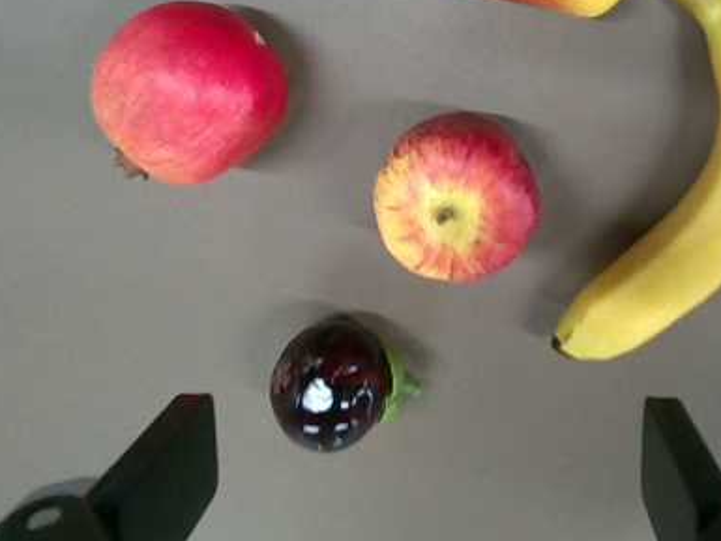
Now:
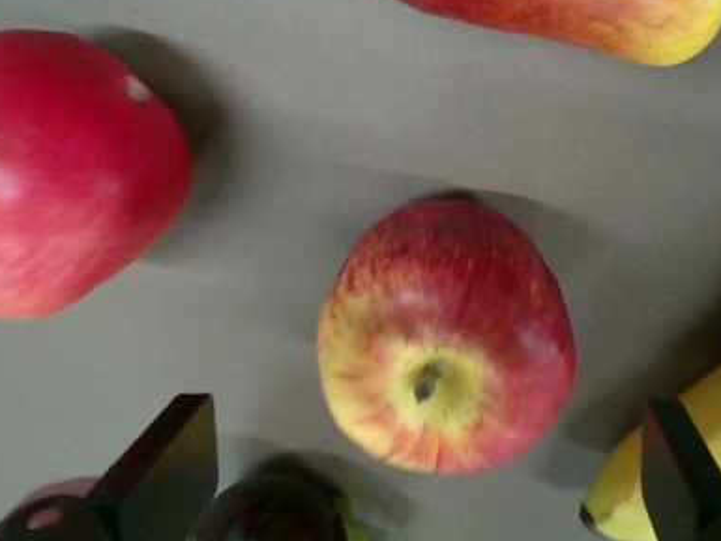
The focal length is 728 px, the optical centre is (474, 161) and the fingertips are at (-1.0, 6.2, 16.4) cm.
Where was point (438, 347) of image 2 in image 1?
[451, 189]
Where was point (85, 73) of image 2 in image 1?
[233, 25]
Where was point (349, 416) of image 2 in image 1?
[394, 236]
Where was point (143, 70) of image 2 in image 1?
[255, 33]
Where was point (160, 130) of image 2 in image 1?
[273, 64]
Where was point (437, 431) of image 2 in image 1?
[451, 247]
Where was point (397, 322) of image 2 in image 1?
[426, 172]
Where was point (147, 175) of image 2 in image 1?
[268, 88]
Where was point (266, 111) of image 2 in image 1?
[335, 59]
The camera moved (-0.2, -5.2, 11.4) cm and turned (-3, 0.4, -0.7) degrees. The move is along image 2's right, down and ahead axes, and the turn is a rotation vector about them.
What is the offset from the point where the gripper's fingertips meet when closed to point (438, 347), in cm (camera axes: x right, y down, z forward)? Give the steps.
In image 1: (451, 189)
Lens distortion: small
Corrected for the turn = (451, 189) rotated by (3, -0.4, 0.7) degrees = (446, 151)
Shift in y = 151 - 347 = -196 px
Pixels from centre = 151 - 161 = -10 px
Depth = (focal length * move down - pixels from centre * move ahead) / shift = (728 * (-5.2) - (-10) * 11.4) / (-196) = (-3785.6 - (-114)) / (-196) = -3671.6 / (-196) = 18.7 cm
Right of the camera = (x - centre x) * depth / focal length = (438 - 474) * 18.7 / 728 = -0.9 cm
Down from the camera = (y - centre y) * depth / focal length = (347 - 161) * 18.7 / 728 = 4.8 cm
From the fingertips = (right, down, depth) - fingertips = (-0.9, 4.8, 18.7) - (-1.0, 6.2, 16.4) = (0.1, -1.4, 2.3) cm
Between the fingers? no
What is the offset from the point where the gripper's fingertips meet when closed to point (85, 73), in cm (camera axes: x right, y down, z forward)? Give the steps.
In image 1: (233, 25)
Lens distortion: small
Corrected for the turn = (233, 25) rotated by (3, -0.4, 0.7) degrees = (227, -18)
Shift in x = 227 - 85 = 142 px
Pixels from centre = 227 - 474 = -247 px
Depth = (focal length * move right - pixels from centre * move ahead) / shift = (728 * (-0.2) - (-247) * 11.4) / 142 = (-145.6 - (-2815.8)) / 142 = 2670.2 / 142 = 18.8 cm
Right of the camera = (x - centre x) * depth / focal length = (85 - 474) * 18.8 / 728 = -10.0 cm
Down from the camera = (y - centre y) * depth / focal length = (73 - 161) * 18.8 / 728 = -2.3 cm
From the fingertips = (right, down, depth) - fingertips = (-10.0, -2.3, 18.8) - (-1.0, 6.2, 16.4) = (-9.0, -8.5, 2.4) cm
Between the fingers? no
